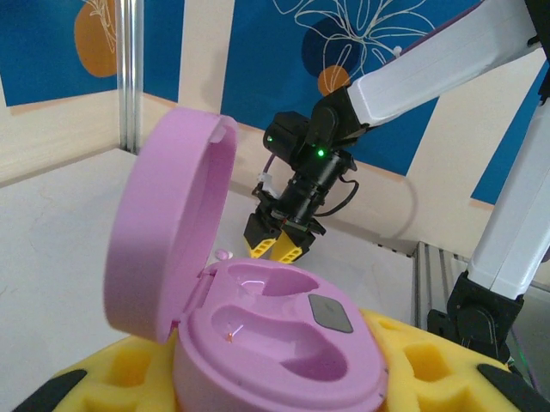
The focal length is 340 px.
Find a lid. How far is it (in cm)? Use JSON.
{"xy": [170, 208], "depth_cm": 5.1}
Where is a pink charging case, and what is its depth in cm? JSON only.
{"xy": [271, 339], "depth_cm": 6.6}
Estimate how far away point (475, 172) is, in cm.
62.0
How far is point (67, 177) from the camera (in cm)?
65.1
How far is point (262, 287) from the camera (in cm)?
9.1
